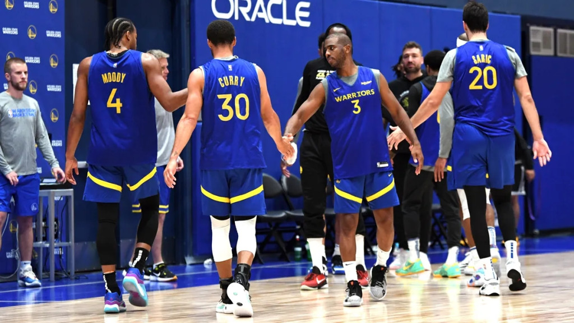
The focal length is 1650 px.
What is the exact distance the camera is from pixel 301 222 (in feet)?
67.1

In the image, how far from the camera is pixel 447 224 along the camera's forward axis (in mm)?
16420

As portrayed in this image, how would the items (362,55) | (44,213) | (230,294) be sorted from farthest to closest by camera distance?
(362,55) > (44,213) > (230,294)

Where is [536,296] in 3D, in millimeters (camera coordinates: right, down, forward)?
(1857, 1002, 12254)

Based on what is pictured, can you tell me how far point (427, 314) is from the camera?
10681 millimetres

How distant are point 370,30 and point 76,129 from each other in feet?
36.7

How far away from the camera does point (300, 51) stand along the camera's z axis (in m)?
21.2

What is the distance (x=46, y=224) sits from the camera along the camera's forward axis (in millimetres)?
17256

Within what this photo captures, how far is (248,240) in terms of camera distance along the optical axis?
11.1 metres

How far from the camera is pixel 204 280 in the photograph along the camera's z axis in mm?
16025

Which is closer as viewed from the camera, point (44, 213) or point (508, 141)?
point (508, 141)

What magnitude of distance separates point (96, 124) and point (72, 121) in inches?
8.2

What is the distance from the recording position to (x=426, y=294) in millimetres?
12885

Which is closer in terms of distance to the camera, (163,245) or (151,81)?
(151,81)

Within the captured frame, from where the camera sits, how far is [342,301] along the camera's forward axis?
40.2 ft

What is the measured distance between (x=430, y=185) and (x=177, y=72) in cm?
451

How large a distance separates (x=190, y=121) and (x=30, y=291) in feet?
15.4

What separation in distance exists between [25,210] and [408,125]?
5.25 metres

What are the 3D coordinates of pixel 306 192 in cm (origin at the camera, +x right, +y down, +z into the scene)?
(17, 27, 1458)

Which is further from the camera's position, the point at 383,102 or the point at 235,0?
the point at 235,0

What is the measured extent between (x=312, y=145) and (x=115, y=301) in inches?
143

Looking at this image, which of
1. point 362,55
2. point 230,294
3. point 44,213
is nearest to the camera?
point 230,294

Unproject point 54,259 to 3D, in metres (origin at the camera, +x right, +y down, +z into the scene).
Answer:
(-2.35, 0.99, 16.60)
